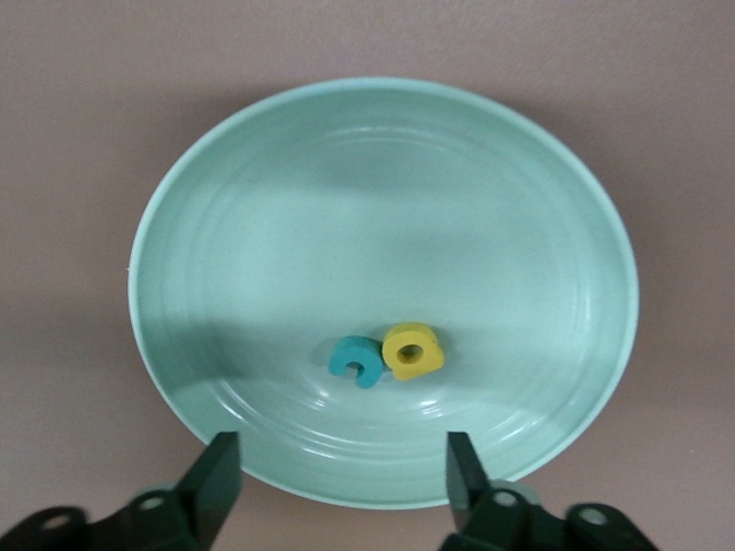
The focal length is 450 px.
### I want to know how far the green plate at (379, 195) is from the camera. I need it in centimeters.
17.3 cm

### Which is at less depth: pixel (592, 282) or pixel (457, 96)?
Pixel (457, 96)

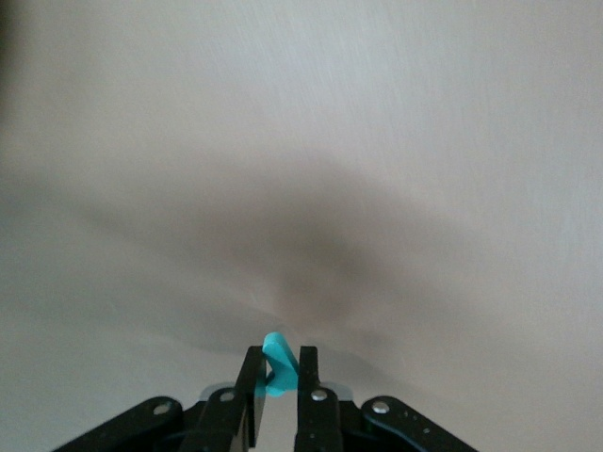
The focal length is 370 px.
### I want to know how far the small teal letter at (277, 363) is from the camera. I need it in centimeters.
14.5 cm

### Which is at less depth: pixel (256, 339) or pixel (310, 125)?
Pixel (310, 125)

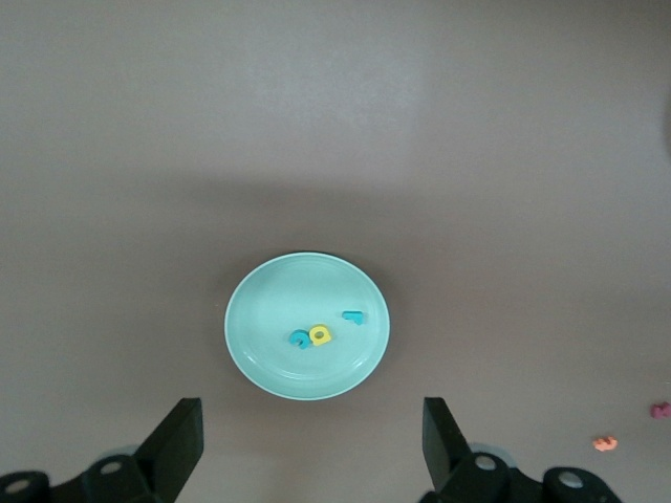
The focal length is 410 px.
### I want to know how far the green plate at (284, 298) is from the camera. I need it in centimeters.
50.1 cm

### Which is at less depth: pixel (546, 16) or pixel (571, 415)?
Pixel (546, 16)

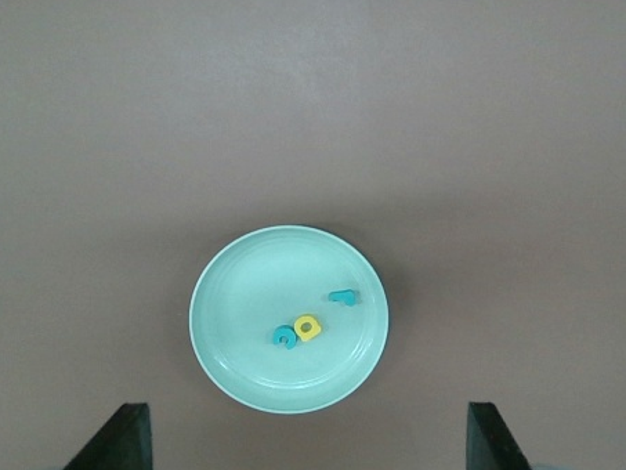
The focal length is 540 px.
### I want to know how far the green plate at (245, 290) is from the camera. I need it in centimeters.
55.7 cm

